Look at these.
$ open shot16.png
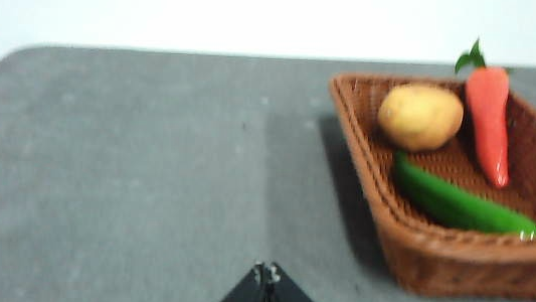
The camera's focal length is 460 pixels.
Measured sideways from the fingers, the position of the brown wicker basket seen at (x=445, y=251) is 97 mm right.
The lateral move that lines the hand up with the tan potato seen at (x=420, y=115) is 141 mm right.
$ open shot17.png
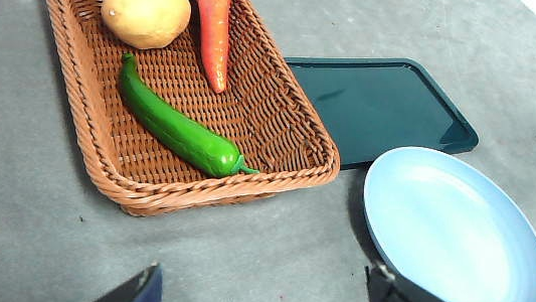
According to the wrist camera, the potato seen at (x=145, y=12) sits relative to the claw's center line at 73 mm up.
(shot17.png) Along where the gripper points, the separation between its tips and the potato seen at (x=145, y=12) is 317 mm.
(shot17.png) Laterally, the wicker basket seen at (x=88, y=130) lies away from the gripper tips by 116 mm left.
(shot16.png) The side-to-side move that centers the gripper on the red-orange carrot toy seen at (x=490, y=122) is 211 mm right.
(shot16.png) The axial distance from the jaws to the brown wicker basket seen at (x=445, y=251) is 105 mm.
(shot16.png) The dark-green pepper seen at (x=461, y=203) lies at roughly 334 mm from the camera.
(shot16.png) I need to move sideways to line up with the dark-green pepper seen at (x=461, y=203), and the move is 141 mm right.
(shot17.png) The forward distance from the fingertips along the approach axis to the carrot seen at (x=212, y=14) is 362 mm.
